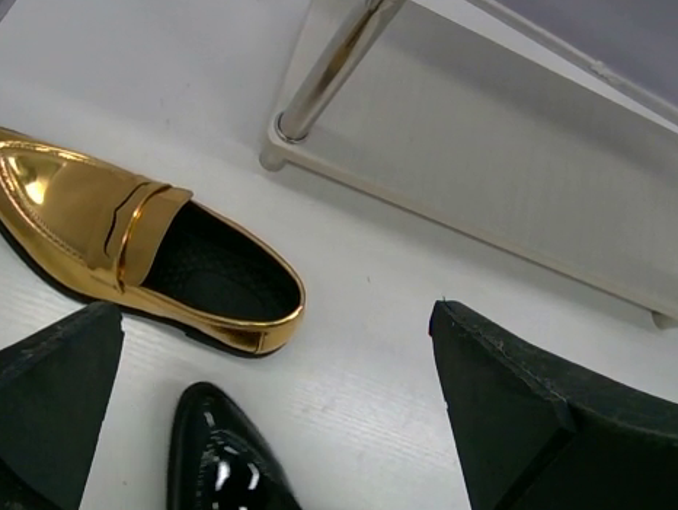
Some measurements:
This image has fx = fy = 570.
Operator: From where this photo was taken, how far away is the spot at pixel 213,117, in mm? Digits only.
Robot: 509
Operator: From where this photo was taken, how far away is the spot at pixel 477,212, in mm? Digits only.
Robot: 508
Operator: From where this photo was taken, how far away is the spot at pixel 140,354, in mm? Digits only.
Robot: 439
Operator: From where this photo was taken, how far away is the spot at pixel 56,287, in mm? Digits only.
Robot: 425
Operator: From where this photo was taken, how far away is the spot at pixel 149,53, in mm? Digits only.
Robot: 502
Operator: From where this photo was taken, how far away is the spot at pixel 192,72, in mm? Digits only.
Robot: 513
